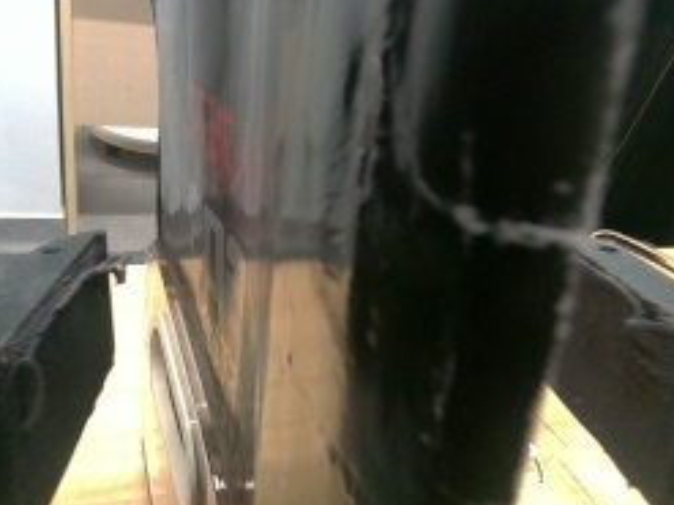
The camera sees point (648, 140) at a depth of 1.610 metres.
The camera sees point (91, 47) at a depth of 1.311 metres.
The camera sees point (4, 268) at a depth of 1.358 metres.
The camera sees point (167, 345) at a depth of 0.198 metres.
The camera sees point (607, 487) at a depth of 0.375 metres.
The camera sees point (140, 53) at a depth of 1.360 metres.
